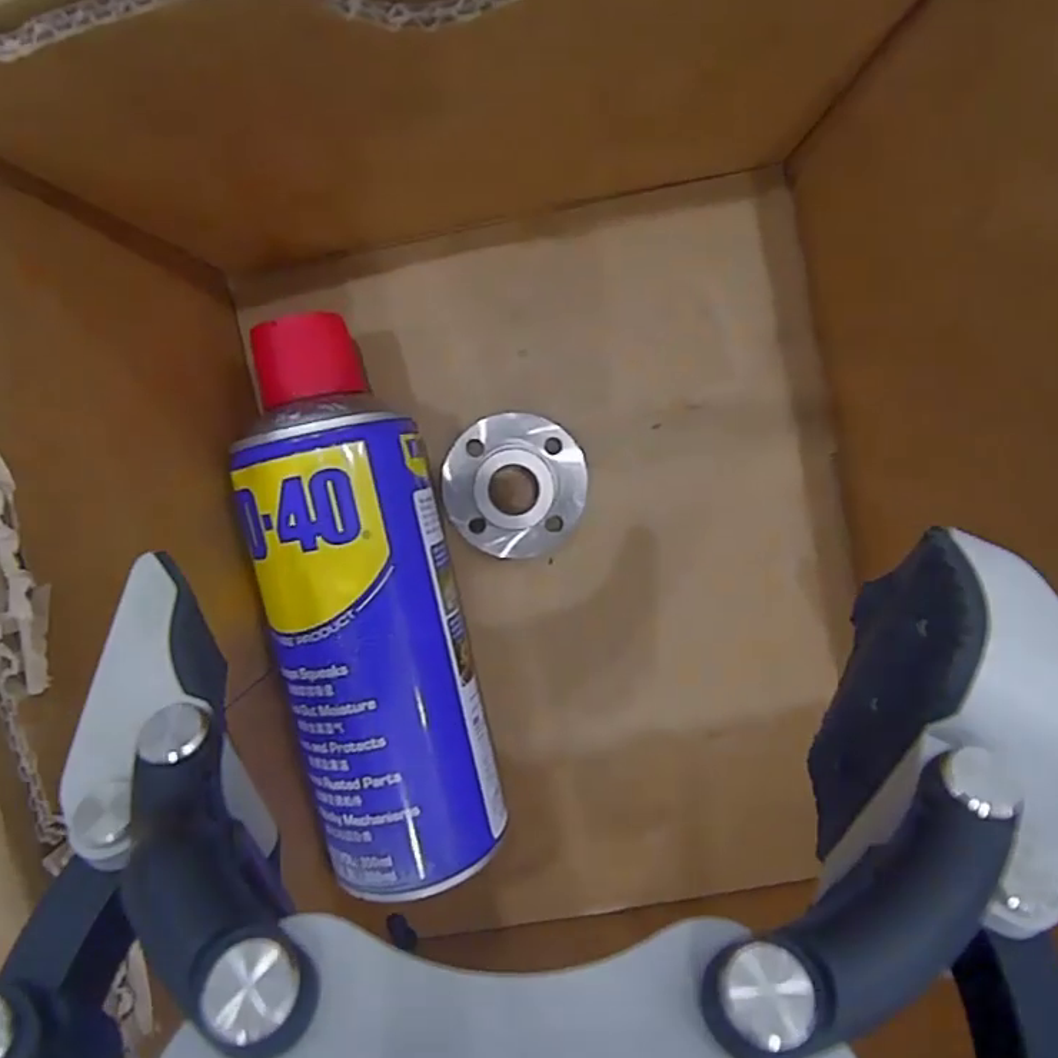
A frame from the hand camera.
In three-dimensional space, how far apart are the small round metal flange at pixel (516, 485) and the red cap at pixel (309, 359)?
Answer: Straight-line distance, the small round metal flange to the red cap: 0.087 meters.
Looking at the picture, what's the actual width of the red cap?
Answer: Width-wise, the red cap comes in at 0.033 meters.
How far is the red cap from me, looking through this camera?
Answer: The photo places the red cap at a depth of 0.218 meters.
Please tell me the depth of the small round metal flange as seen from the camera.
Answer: The small round metal flange is at a depth of 0.262 meters.
